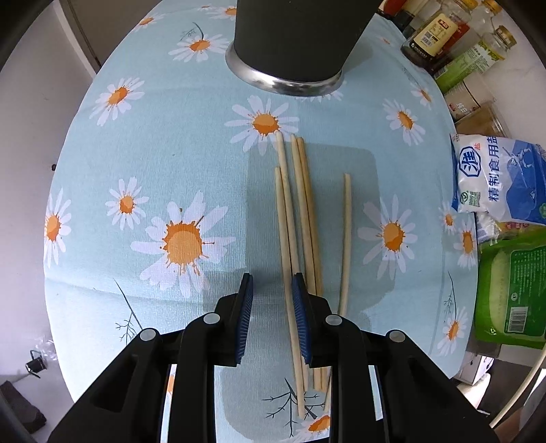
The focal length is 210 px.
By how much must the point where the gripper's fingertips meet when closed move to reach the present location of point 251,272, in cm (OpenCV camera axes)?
(-1.4, -0.6, 0.0)

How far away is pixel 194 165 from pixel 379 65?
0.26 meters

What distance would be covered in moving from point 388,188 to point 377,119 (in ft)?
0.24

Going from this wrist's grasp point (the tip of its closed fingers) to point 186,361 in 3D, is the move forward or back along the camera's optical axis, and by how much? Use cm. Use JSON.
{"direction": "back", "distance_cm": 7.7}

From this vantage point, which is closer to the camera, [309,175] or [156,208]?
[156,208]

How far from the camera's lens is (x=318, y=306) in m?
0.09

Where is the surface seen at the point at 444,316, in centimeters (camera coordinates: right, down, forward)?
(18.1, 9.5, 15.4)

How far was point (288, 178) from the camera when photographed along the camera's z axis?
14.2 cm

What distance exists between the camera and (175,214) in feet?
0.42

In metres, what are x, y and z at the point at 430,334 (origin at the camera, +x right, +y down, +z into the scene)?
(0.157, 0.107, 0.149)

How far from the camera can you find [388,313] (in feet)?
0.47

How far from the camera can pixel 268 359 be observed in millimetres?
124

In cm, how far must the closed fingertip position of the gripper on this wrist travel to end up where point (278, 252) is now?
2.0

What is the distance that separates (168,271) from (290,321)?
0.09 m

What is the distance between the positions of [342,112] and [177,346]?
201 mm

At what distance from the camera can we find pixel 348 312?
138 mm

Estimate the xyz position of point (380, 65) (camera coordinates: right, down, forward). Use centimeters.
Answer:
(13.9, -21.2, 18.7)

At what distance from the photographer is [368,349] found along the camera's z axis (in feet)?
0.22

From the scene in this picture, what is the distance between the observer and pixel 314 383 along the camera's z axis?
0.12 metres

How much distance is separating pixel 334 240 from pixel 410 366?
0.329ft

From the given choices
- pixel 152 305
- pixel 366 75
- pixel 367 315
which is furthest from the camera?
pixel 366 75

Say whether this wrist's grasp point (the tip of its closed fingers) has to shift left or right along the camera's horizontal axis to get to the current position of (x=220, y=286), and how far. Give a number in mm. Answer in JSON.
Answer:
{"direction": "left", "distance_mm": 34}

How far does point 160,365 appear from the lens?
0.06 m

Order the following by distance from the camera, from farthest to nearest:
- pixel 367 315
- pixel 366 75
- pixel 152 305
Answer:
pixel 366 75 > pixel 367 315 > pixel 152 305

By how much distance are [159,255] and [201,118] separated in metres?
0.10

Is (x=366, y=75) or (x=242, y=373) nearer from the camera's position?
(x=242, y=373)

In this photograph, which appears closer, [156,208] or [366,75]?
[156,208]
